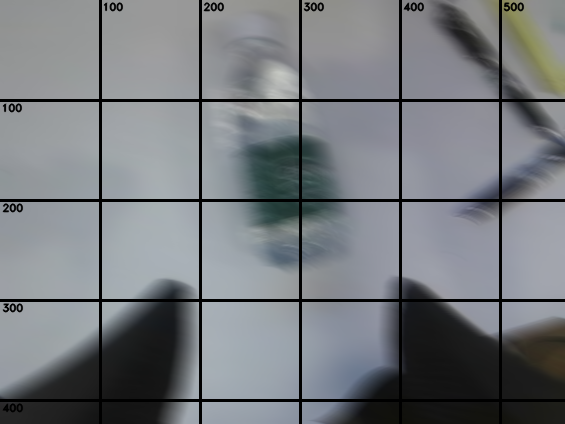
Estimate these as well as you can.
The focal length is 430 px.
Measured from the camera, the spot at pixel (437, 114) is 35.4 cm away.
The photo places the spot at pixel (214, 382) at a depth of 32.8 cm.
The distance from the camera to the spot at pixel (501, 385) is 7.2 cm.
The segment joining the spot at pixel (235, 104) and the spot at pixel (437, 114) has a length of 16.6 cm.
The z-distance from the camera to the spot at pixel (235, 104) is 30.8 cm.
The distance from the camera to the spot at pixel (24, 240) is 32.2 cm.
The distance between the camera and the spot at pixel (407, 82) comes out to 35.3 cm.
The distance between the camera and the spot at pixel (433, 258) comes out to 34.8 cm.
